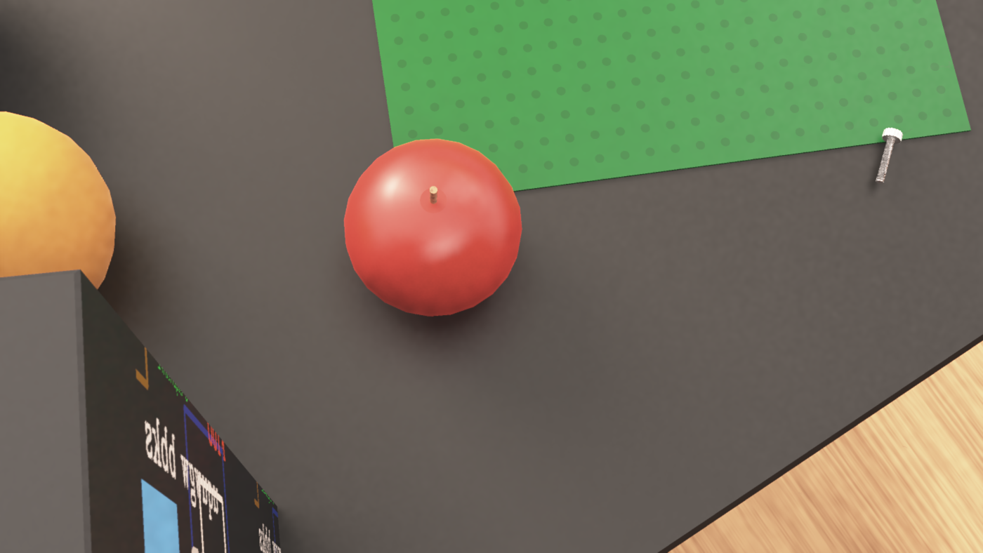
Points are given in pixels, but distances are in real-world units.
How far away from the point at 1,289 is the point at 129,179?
0.313 m

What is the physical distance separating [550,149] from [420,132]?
5.0cm

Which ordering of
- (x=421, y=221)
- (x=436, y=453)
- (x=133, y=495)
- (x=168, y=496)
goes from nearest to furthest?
(x=133, y=495)
(x=168, y=496)
(x=421, y=221)
(x=436, y=453)

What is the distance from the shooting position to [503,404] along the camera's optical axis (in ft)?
1.624

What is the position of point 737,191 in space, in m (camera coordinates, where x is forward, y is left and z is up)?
(0.522, -0.093, 0.032)

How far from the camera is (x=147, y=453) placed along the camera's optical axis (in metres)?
0.249

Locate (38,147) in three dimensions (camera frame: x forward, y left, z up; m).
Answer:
(0.449, 0.146, 0.042)

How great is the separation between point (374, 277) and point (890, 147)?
8.04 inches

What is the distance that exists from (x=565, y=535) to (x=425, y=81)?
0.584 ft

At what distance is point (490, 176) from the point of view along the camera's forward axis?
0.467 meters

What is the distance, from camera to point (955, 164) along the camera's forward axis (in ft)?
1.736

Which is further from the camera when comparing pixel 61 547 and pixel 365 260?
pixel 365 260

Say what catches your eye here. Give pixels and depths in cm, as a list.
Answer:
- bolt (889, 140): 52.4 cm

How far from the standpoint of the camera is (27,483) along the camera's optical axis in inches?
7.87

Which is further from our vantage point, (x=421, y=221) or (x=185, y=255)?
(x=185, y=255)

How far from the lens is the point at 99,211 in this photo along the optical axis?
1.507 feet

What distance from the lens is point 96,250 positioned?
1.505ft

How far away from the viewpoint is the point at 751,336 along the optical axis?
1.661ft
